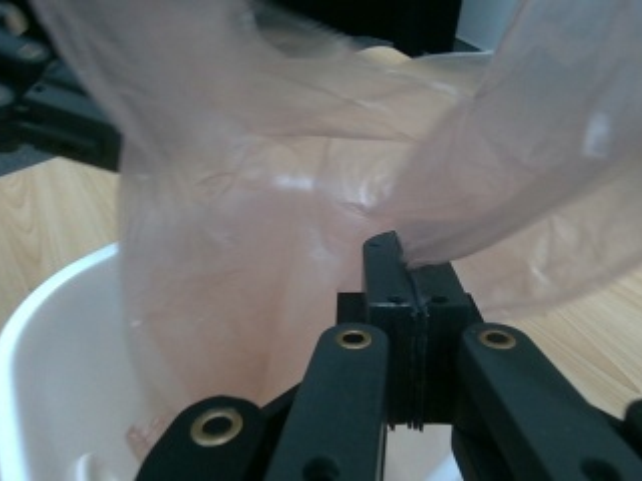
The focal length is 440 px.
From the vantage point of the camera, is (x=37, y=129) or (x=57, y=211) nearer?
(x=37, y=129)

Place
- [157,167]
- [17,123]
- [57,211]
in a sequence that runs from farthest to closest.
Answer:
1. [57,211]
2. [157,167]
3. [17,123]

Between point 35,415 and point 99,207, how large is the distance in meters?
0.31

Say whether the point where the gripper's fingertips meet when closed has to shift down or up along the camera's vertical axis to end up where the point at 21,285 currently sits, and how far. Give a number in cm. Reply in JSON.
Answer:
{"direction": "down", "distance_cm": 2.6}

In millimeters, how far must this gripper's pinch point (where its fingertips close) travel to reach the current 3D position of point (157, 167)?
102

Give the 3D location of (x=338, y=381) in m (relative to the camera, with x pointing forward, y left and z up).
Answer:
(0.061, -0.003, -0.020)

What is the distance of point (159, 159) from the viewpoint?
163 mm

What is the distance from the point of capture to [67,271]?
0.15 m

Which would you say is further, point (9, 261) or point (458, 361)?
point (9, 261)

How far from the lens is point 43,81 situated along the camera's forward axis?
0.15 metres

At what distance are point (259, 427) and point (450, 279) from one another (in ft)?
0.16

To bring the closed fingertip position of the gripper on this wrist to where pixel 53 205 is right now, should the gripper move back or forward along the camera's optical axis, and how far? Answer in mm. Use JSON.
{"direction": "forward", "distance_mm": 300}

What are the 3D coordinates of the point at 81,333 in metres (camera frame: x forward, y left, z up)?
(0.155, 0.081, -0.032)

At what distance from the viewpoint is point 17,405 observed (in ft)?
0.40

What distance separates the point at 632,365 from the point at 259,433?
310 mm

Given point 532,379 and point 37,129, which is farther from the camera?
point 37,129

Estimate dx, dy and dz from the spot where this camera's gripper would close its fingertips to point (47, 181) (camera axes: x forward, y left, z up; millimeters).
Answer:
(324, 277, 65)

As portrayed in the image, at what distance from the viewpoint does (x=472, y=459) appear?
0.07 m

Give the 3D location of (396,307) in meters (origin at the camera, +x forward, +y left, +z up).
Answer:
(0.079, -0.014, -0.012)

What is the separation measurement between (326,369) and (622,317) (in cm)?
31.8

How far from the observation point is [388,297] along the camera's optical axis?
3.23 inches

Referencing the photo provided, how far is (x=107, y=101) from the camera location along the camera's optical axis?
0.14 meters

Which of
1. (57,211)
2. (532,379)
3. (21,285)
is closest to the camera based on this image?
(532,379)

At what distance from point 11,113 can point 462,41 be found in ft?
6.10

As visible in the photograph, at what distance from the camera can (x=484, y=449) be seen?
6.4 centimetres

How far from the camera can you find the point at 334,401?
2.25 inches

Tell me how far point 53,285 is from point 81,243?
25.8cm
